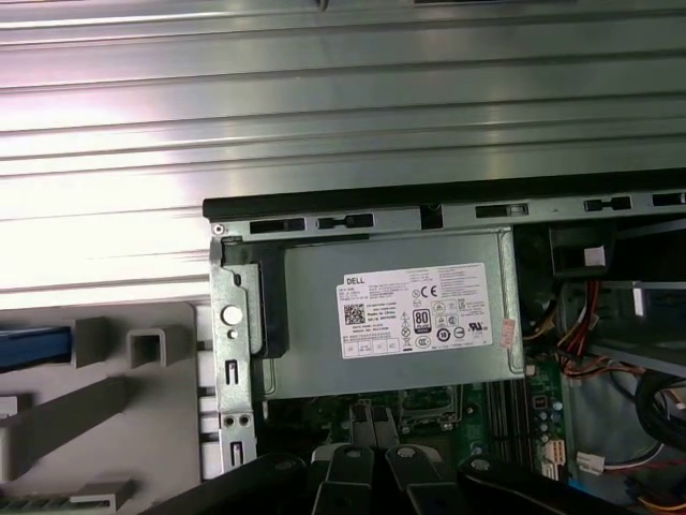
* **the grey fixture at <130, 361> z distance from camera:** 32.3 centimetres
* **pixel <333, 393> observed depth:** 21.4 centimetres
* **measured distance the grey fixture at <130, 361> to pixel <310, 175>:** 21.1 centimetres
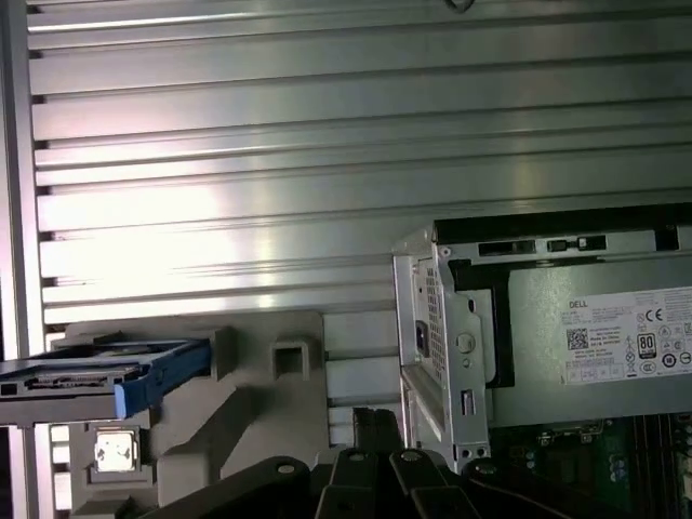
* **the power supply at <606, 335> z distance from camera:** 20.7 centimetres
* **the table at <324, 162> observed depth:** 36.5 centimetres
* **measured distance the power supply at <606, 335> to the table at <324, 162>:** 24.7 centimetres
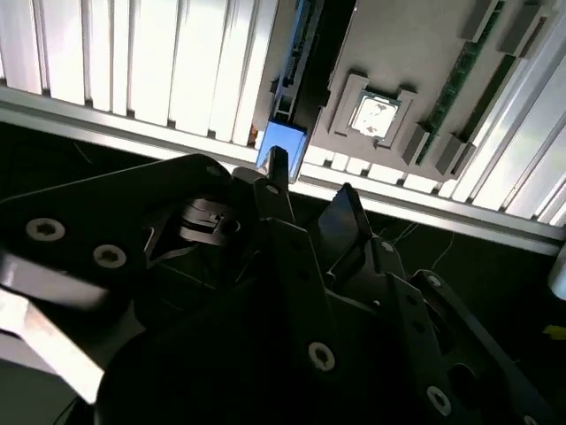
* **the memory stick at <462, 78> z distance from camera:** 28.1 centimetres
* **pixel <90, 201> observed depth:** 7.7 centimetres
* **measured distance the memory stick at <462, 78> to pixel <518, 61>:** 5.5 centimetres
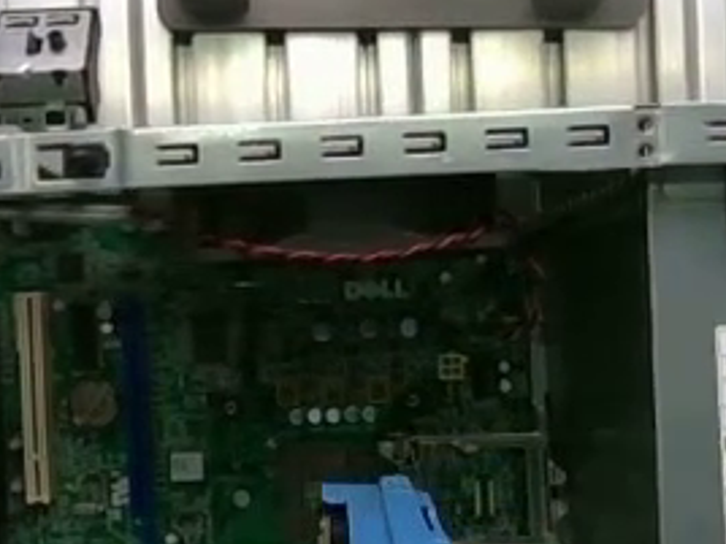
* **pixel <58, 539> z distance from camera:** 43.6 centimetres
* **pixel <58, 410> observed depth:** 43.5 centimetres
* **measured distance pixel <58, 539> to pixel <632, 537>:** 23.6 centimetres
